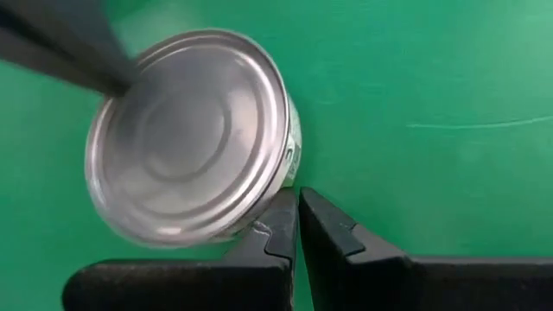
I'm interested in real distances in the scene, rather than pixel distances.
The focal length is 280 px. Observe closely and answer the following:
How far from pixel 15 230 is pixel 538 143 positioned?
0.830ft

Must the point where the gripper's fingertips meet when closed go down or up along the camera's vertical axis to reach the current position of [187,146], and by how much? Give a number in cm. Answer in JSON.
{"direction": "up", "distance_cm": 2.1}

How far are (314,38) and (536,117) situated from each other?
0.309ft

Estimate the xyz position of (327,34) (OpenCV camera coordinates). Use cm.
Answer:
(2.5, -5.8, 13.6)

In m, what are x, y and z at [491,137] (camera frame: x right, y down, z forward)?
(0.081, -0.006, 0.104)

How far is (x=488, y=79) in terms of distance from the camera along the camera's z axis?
0.109 m

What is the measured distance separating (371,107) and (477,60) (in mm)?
45

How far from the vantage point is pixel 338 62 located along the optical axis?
130mm

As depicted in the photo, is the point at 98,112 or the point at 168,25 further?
the point at 168,25

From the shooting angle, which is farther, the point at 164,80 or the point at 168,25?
the point at 168,25

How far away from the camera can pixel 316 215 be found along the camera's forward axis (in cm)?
8.1

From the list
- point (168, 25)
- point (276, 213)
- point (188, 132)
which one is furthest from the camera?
point (168, 25)

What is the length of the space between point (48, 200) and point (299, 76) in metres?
0.155

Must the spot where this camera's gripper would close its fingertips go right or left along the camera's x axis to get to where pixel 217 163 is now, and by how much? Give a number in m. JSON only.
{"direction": "left", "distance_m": 0.031}

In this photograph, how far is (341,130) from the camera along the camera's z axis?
121 millimetres

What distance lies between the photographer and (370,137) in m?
0.116

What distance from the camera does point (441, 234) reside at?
0.100 metres

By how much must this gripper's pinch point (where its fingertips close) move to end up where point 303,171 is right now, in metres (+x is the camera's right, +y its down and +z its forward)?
(0.002, -0.011, 0.011)

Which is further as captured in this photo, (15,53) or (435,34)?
(435,34)

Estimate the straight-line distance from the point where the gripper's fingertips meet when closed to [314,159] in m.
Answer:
0.021

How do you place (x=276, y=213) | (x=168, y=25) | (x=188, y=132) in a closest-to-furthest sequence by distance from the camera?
(x=276, y=213), (x=188, y=132), (x=168, y=25)

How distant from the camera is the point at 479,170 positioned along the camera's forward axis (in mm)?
102

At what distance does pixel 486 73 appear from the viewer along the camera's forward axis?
110mm

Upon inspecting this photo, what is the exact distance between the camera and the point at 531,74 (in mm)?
106

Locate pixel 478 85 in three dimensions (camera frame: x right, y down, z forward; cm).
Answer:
(8.0, -2.7, 11.0)

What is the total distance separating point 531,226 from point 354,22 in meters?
0.107

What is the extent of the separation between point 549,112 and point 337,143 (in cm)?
7.6
